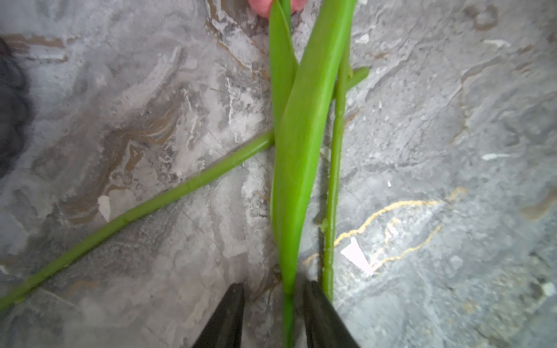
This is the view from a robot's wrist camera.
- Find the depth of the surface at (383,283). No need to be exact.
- approx. 0.10 metres
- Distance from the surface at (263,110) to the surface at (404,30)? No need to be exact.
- approx. 0.08 metres
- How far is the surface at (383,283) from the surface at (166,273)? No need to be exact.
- approx. 0.11 metres
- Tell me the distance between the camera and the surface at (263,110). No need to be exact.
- approx. 0.10 metres
